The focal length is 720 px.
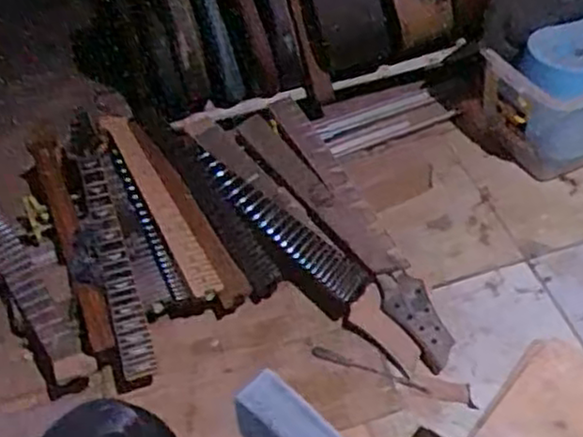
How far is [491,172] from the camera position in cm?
148.0

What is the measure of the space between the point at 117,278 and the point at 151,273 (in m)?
0.058

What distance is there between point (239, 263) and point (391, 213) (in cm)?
32.1

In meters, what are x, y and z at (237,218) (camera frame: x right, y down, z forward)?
(-0.102, 0.001, 1.365)

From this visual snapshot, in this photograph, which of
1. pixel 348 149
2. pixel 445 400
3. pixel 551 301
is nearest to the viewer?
pixel 445 400

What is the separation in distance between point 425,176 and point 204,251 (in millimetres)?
479

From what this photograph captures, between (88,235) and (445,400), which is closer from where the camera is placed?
(445,400)

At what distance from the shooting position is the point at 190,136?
1521 millimetres

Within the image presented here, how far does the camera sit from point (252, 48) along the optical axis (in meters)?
1.573

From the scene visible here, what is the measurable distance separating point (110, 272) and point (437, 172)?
0.679 m

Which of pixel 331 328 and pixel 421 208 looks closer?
pixel 331 328

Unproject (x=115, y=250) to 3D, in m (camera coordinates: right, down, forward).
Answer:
(-0.317, 0.058, 1.293)

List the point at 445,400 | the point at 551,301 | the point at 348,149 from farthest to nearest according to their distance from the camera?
the point at 348,149 → the point at 551,301 → the point at 445,400

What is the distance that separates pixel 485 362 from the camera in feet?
4.028

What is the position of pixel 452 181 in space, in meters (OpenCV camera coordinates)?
(0.327, -0.075, 1.458)

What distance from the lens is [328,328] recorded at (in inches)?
49.66

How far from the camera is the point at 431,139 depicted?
1.588 m

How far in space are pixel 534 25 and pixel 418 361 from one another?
734 mm

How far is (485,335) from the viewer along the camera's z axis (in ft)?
4.159

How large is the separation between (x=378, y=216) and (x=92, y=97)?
78.5 cm

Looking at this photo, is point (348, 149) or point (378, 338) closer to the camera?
point (378, 338)

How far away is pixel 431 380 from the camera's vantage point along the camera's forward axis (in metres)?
1.202

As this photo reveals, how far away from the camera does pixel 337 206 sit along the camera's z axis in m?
1.365
